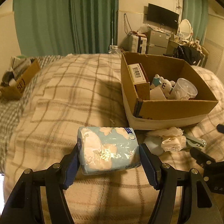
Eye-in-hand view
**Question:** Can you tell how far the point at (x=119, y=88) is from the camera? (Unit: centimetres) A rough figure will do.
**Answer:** Around 30 cm.

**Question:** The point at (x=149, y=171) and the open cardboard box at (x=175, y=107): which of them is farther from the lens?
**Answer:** The open cardboard box at (x=175, y=107).

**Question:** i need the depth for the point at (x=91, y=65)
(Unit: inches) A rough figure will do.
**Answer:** Around 14 in.

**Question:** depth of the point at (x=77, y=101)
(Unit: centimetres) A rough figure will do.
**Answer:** Around 22 cm.

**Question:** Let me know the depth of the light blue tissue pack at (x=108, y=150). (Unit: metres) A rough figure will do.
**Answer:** Around 0.10 m.

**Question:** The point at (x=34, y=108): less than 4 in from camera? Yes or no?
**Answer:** No.

